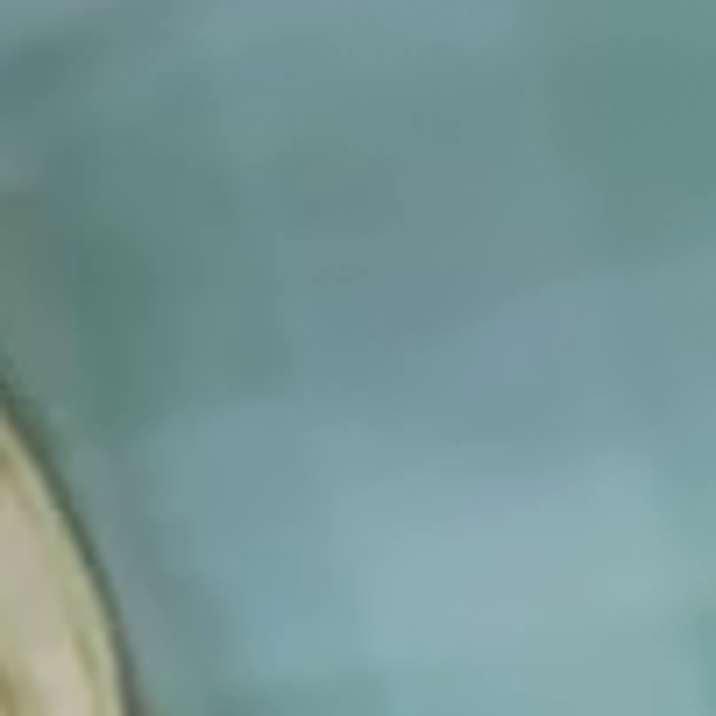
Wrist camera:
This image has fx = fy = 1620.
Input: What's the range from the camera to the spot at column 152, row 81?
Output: roughly 233 millimeters
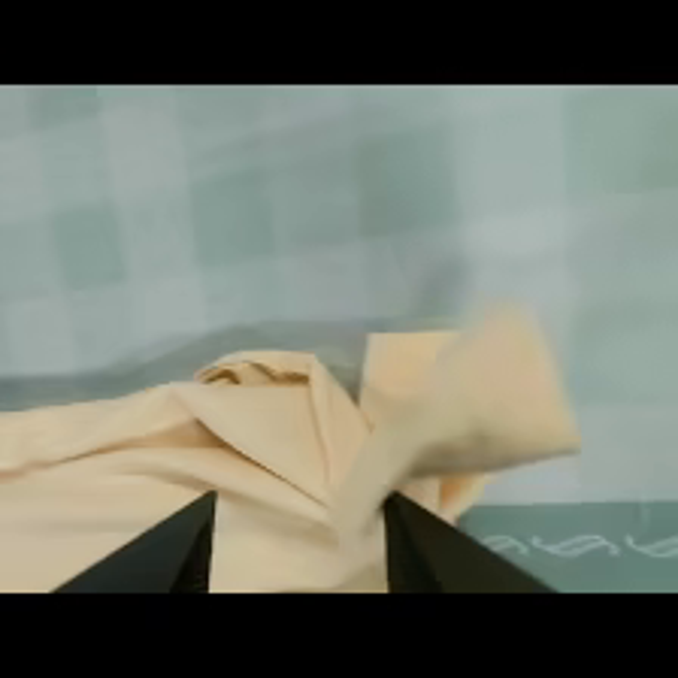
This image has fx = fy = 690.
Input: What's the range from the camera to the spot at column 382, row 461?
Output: roughly 305 millimeters
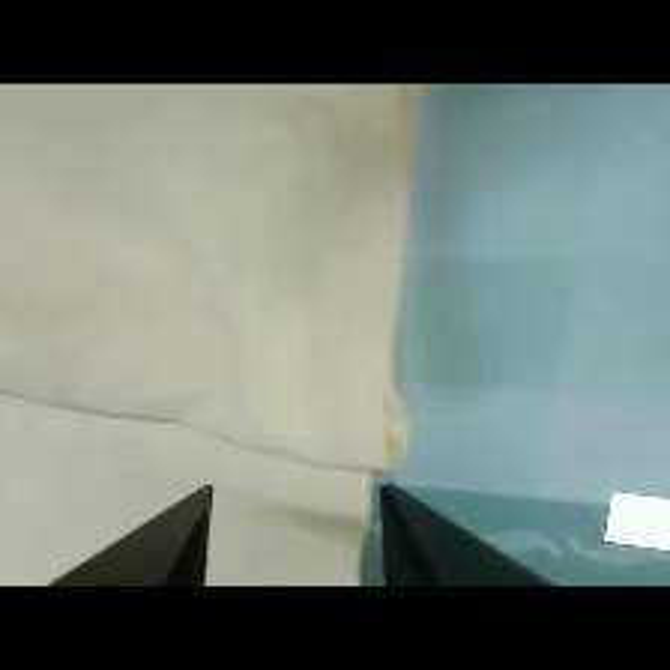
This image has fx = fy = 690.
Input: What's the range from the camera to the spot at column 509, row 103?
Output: roughly 175 millimeters
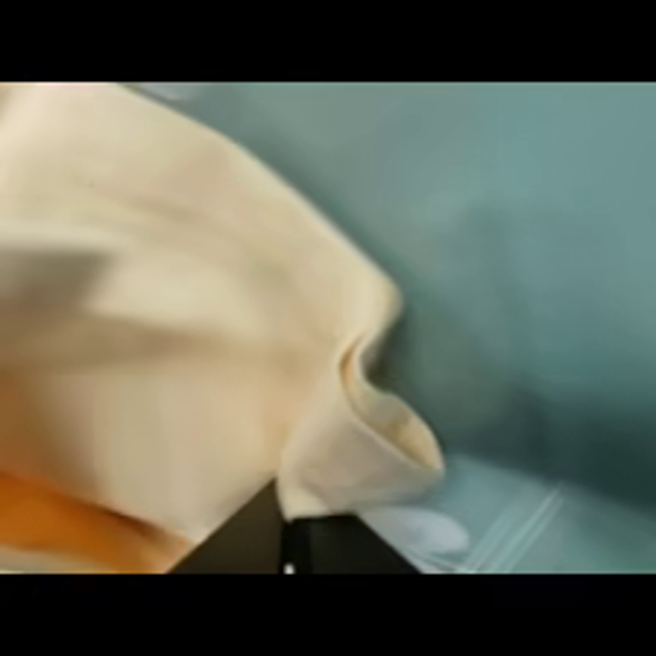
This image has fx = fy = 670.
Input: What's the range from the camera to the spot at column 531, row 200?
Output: roughly 119 millimeters
